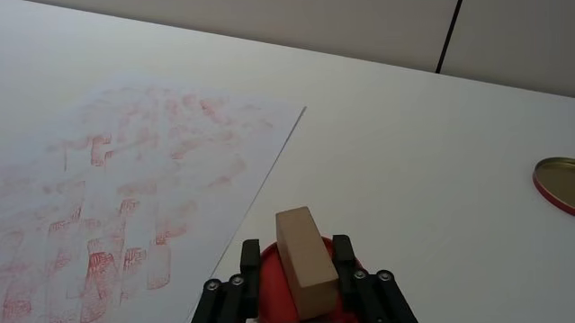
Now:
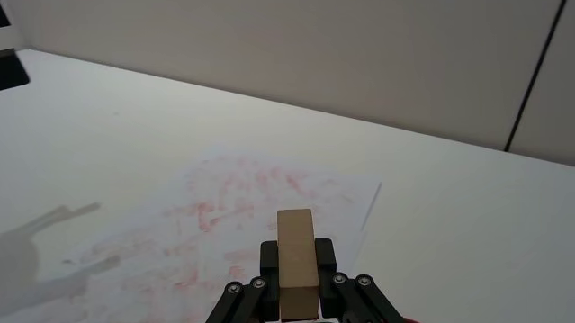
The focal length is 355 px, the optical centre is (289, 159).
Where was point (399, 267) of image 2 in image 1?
[317, 190]
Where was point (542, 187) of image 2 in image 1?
[472, 106]
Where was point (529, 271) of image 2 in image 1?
[453, 185]
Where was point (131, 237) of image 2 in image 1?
[3, 177]
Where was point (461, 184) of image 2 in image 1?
[391, 106]
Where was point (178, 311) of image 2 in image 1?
[52, 253]
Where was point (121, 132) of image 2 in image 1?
[3, 64]
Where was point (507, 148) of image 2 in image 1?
[438, 70]
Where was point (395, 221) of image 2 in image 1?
[317, 144]
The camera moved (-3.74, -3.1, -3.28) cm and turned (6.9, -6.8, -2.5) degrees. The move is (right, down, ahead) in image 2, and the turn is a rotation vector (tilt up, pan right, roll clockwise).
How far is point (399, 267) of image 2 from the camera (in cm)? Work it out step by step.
In image 1: (317, 190)
Lens distortion: small
With the camera's turn undone = (317, 190) rotated by (-6.9, 6.8, 2.5) degrees = (359, 237)
Parallax in x = 359 - 399 = -40 px
Pixels from centre = 359 - 289 = 70 px
Depth = (focal length · move right - pixels from centre · move ahead) / parallax = (355 · (-3.74) - 70 · (-3.28)) / (-40) = (-1327.7 - (-229.6)) / (-40) = -1098.1 / (-40) = 27.5 cm
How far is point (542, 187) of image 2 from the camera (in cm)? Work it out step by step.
In image 1: (472, 106)
Lens distortion: small
With the camera's turn undone = (472, 106) rotated by (-6.9, 6.8, 2.5) degrees = (528, 156)
Parallax in y = 156 - 187 = -31 px
Pixels from centre = 156 - 159 = -3 px
Depth = (focal length · move down - pixels from centre · move ahead) / parallax = (355 · (-3.1) - (-3) · (-3.28)) / (-31) = (-1100.5 - 9.84) / (-31) = -1110.34 / (-31) = 35.8 cm
